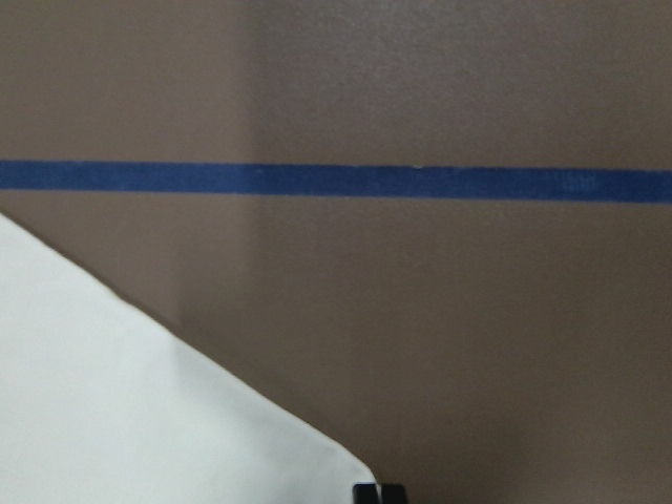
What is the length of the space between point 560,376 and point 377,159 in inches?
3.59

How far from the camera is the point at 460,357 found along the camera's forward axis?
158mm

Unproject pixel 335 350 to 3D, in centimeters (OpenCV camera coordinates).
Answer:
(-0.1, 3.3, 16.1)

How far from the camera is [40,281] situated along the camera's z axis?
166 millimetres

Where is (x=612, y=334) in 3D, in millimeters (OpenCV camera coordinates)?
(87, 27, 154)

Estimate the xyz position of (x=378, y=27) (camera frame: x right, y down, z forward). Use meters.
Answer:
(0.013, -0.071, 0.154)

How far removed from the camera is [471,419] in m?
0.16

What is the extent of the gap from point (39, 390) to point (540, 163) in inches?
7.26

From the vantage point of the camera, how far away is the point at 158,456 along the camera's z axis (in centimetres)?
16.6

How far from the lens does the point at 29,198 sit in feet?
0.55

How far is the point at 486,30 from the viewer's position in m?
0.15

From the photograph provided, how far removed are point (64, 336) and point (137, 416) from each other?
37 millimetres

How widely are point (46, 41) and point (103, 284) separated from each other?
8.4 cm

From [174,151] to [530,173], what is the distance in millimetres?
115

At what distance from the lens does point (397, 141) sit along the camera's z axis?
0.15m

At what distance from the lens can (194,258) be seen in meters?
0.16

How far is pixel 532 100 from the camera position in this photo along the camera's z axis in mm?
151

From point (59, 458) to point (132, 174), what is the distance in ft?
0.34
